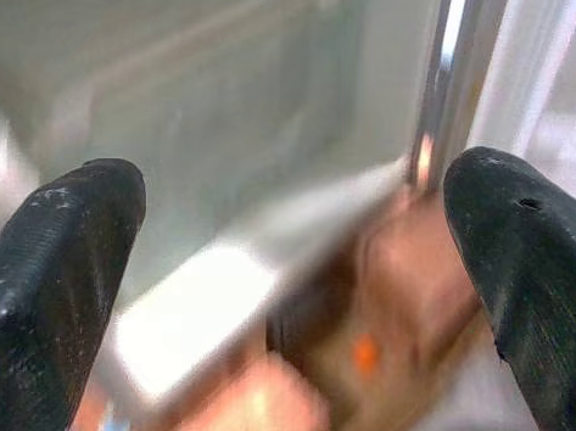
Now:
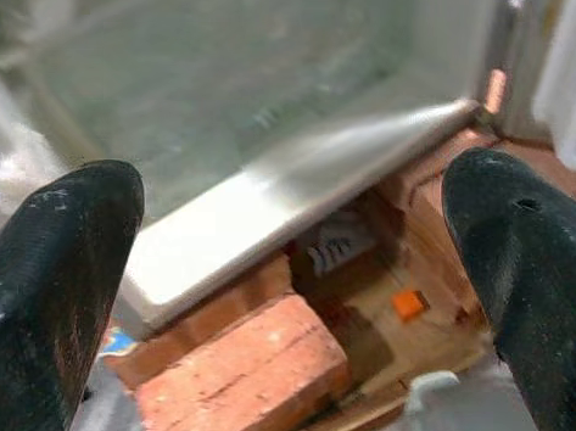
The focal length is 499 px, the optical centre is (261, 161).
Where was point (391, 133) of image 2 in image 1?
[346, 193]
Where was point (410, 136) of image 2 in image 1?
[363, 196]
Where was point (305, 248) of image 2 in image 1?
hidden
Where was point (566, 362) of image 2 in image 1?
on the gripper
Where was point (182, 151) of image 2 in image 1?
[164, 227]
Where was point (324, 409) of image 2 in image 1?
out of view
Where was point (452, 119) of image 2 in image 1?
[395, 177]
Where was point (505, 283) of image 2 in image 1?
on the gripper
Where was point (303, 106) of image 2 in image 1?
[266, 174]
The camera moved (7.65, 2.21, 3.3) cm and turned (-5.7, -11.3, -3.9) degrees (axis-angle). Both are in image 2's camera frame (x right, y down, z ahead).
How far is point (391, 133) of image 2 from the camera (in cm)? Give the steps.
Same point in image 1: (346, 193)
Lens distortion: small
With the camera's turn undone = (346, 193) rotated by (5.7, 11.3, 3.9) degrees = (451, 153)
Disparity in x = 451 - 391 = 60 px
Pixels from centre = 451 - 261 = 190 px
Depth = (focal length * move right - pixels from centre * move ahead) / disparity = (499 * 7.65 - 190 * 3.3) / 60 = (3817.35 - 627) / 60 = 3190.35 / 60 = 53.2 cm
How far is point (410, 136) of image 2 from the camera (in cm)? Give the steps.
Same point in image 1: (363, 196)
Lens distortion: small
With the camera's turn undone = (363, 196) rotated by (5.7, 11.3, 3.9) degrees = (470, 158)
Disparity in x = 470 - 410 = 60 px
Pixels from centre = 470 - 261 = 209 px
Depth = (focal length * move right - pixels from centre * move ahead) / disparity = (499 * 7.65 - 209 * 3.3) / 60 = (3817.35 - 689.7) / 60 = 3127.65 / 60 = 52.1 cm
